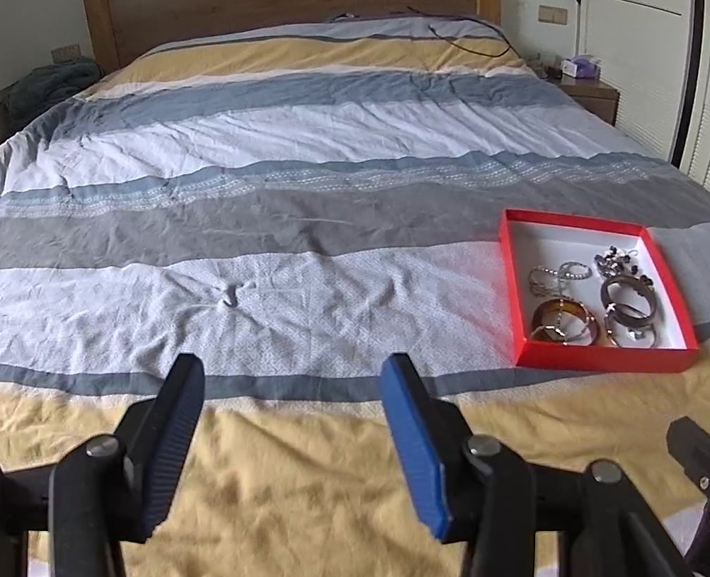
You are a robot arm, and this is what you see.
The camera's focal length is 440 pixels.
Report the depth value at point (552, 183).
62.4 cm.
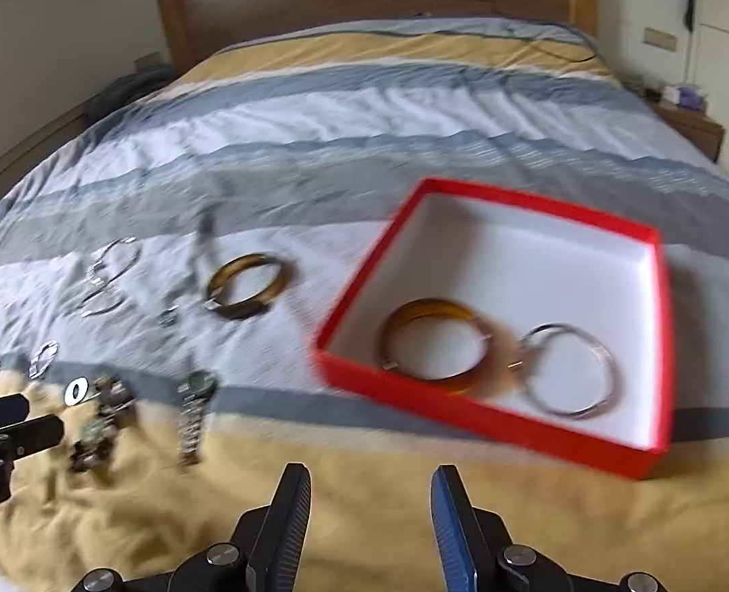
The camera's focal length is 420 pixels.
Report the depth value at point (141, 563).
17.2 cm.
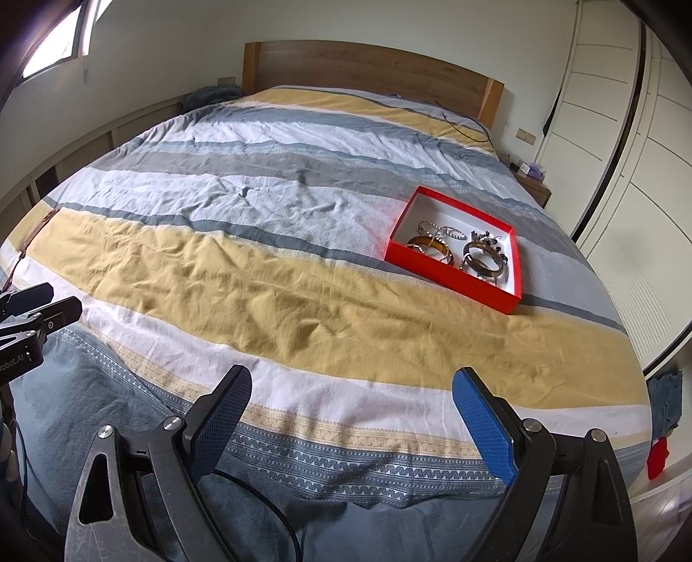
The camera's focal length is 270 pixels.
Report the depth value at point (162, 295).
26.1 cm.
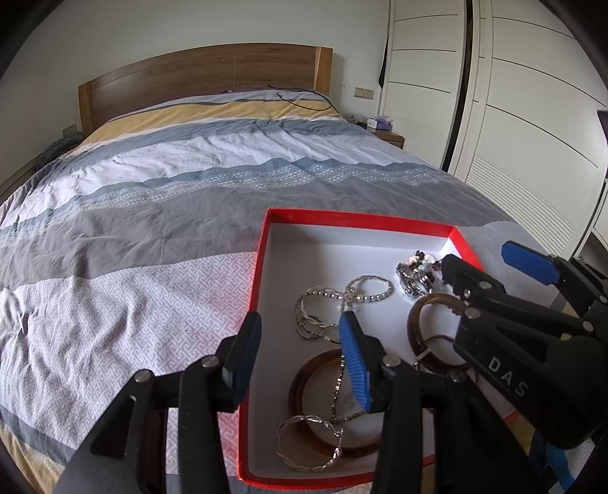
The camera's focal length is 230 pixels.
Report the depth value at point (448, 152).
108.1 cm.
